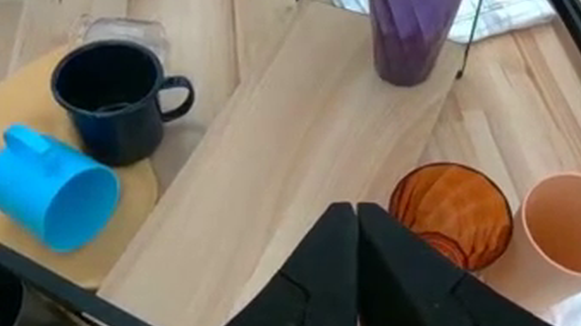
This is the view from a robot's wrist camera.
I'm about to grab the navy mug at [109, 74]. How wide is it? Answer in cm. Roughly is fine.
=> 12 cm
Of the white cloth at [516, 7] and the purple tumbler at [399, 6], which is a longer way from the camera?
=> The white cloth
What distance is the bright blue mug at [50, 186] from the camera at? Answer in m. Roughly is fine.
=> 0.47 m
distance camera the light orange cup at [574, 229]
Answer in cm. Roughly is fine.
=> 41 cm
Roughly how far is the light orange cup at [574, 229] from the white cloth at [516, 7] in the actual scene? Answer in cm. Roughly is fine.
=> 33 cm
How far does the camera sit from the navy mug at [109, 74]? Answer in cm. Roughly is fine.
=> 57 cm
